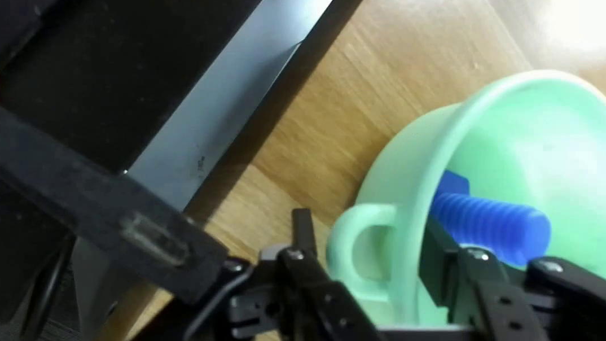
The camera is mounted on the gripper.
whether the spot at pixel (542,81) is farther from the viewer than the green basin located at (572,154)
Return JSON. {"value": false}
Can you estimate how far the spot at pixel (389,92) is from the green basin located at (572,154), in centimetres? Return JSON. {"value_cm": 9.9}
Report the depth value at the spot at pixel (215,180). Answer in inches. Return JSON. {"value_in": 7.5}
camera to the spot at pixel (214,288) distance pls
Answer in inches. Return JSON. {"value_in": 4.2}
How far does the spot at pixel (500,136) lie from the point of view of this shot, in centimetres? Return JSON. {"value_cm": 22.1}
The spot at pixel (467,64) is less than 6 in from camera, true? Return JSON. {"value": false}
